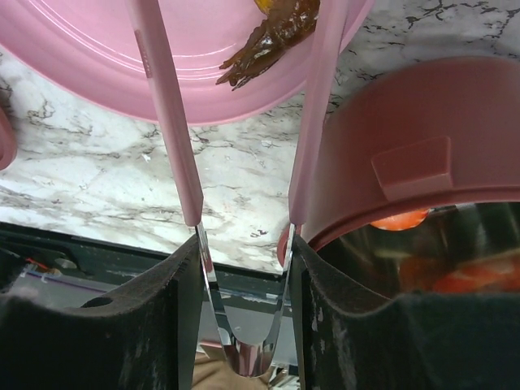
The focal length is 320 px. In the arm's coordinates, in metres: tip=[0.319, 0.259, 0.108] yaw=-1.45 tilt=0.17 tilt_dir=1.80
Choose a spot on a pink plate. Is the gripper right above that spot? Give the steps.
Pink plate: at (78, 42)
Where the gripper would land: (276, 118)
Gap right in the picture ~ -0.113 m
Gap up in the picture ~ 0.046 m
Picture right, in the arm's axes = (cos(yaw), sin(yaw)) = (cos(-1.45), sin(-1.45)) = (0.121, -0.993)
Picture up, in the arm's axes = (-sin(yaw), cos(yaw)) = (0.993, 0.121)
Move = gap right * picture right + gap up * picture up = -0.113 * (0.121, -0.993) + 0.046 * (0.993, 0.121) = (0.032, 0.118) m
Target = tip + move = (0.319, 0.259) + (0.032, 0.118) = (0.351, 0.377) m
Distance to move = sqrt(0.032**2 + 0.118**2) = 0.122 m
Lined up (within 0.02 m)? 0.122 >= 0.02, so no
